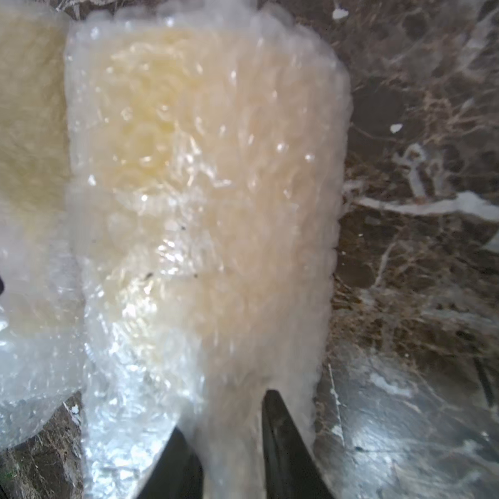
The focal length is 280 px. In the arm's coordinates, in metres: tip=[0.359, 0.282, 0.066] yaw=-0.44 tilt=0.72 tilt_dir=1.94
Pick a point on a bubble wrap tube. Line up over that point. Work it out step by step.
Bubble wrap tube: at (209, 102)
Going straight down, the gripper lands at: (235, 407)
Gap right in the picture ≈ 0.010 m (measured in the arm's xy plane; from this camera angle, the point appears left of the landing spot)
Gap up in the picture ≈ 0.083 m
Picture right, in the arm's axes = (cos(yaw), sin(yaw)) = (cos(-0.44), sin(-0.44)) = (0.905, -0.426)
Picture up, in the arm's axes = (-sin(yaw), cos(yaw)) = (0.426, 0.905)
Move = gap right · picture right + gap up · picture up = 0.010 · (0.905, -0.426) + 0.083 · (0.426, 0.905) = (0.044, 0.071) m
New position = tip + move = (0.359, 0.282) + (0.044, 0.071) = (0.403, 0.353) m
Distance to move = √(0.044² + 0.071²) = 0.084 m
Already lined up (within 0.02 m)? 0.084 ≥ 0.02, so no
